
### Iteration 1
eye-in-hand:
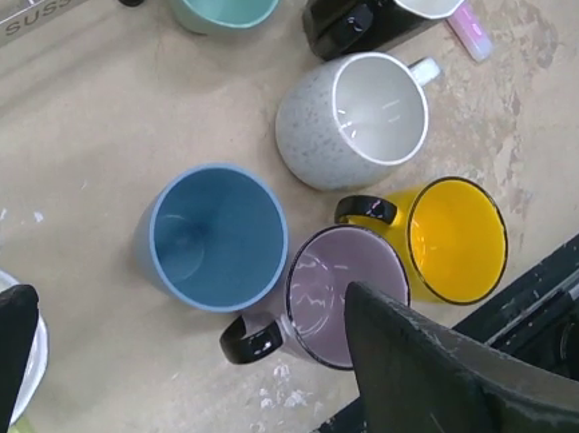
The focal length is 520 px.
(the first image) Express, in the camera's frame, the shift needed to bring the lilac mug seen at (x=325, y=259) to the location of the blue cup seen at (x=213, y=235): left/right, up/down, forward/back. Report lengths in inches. 3.2 left, 0.7 up, 0.4 back

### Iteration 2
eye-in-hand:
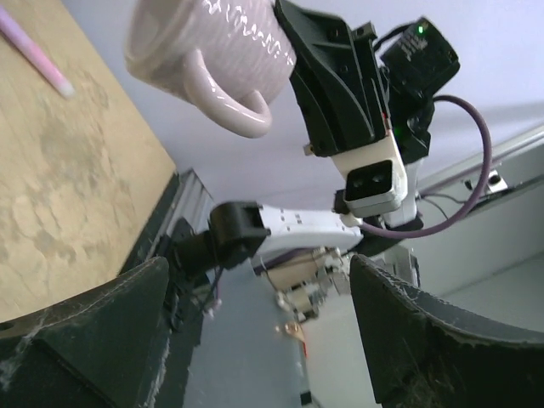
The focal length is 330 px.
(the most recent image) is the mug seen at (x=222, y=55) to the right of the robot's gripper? nope
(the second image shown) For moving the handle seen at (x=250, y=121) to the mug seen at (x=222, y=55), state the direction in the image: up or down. up
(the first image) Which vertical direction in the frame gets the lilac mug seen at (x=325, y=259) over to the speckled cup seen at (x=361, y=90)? up
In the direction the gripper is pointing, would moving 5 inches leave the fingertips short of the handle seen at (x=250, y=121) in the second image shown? nope
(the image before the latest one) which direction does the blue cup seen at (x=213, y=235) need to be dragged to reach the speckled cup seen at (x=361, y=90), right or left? right
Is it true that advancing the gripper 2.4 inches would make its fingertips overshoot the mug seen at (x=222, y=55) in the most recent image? nope
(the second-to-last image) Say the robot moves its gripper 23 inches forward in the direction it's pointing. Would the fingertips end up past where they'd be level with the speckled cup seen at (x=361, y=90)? yep
